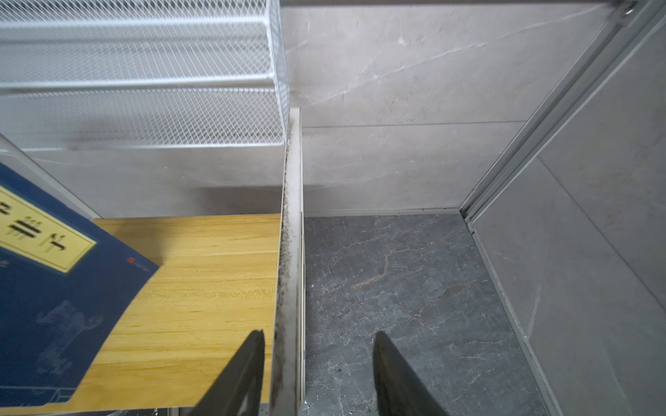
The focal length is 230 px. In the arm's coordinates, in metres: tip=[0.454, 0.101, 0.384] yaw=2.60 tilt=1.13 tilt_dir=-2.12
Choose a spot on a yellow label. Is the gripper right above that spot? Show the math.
Yellow label: pixel (54, 241)
Going straight down, the gripper lands at: (318, 388)
Gap right in the picture: about -0.216 m
Gap up in the picture: about 0.076 m
Picture right, in the arm's axes = (cos(yaw), sin(yaw)) = (cos(2.60), sin(2.60)) = (-0.857, 0.516)
Picture up, in the arm's axes = (-sin(yaw), cos(yaw)) = (-0.516, -0.857)
Move = gap right * picture right + gap up * picture up = -0.216 * (-0.857, 0.516) + 0.076 * (-0.516, -0.857) = (0.146, -0.177) m
New position = tip + move = (0.454, 0.101) + (0.146, -0.177) = (0.600, -0.076) m
Length of the move = sqrt(0.146^2 + (-0.177)^2) = 0.229 m
Lined up (within 0.02 m)? 0.229 >= 0.02, so no
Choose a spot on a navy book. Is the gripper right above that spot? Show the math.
Navy book: pixel (73, 276)
Going straight down, the gripper lands at: (318, 388)
Gap right in the picture: about -0.218 m
Gap up in the picture: about 0.061 m
Picture right, in the arm's axes = (cos(yaw), sin(yaw)) = (cos(2.60), sin(2.60)) = (-0.857, 0.516)
Picture up, in the arm's axes = (-sin(yaw), cos(yaw)) = (-0.516, -0.857)
Move = gap right * picture right + gap up * picture up = -0.218 * (-0.857, 0.516) + 0.061 * (-0.516, -0.857) = (0.155, -0.165) m
New position = tip + move = (0.454, 0.101) + (0.155, -0.165) = (0.609, -0.064) m
Length of the move = sqrt(0.155^2 + (-0.165)^2) = 0.226 m
Lined up (within 0.02 m)? 0.226 >= 0.02, so no
